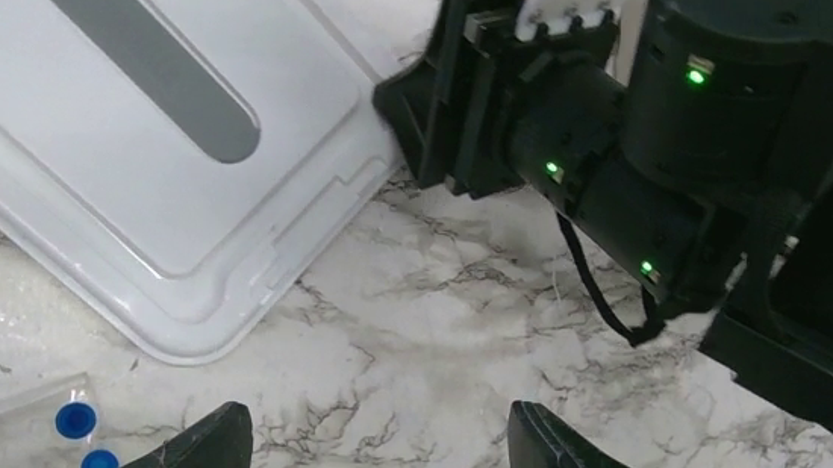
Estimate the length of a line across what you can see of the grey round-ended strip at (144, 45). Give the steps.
True size ≈ 3.1 cm
Endpoints: (121, 69), (164, 26)
Size in pixels = √((164 - 121)² + (69 - 26)²) = 61 px
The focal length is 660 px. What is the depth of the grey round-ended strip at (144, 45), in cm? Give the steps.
Depth = focal length · true size / size in pixels = 660 · 3.1 / 61 = 33.5 cm
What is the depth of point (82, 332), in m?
0.313
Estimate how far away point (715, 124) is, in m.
0.196
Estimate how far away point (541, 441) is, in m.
0.116
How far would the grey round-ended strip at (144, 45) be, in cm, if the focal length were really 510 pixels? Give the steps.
Depth = focal length · true size / size in pixels = 510 · 3.1 / 61 = 25.9 cm
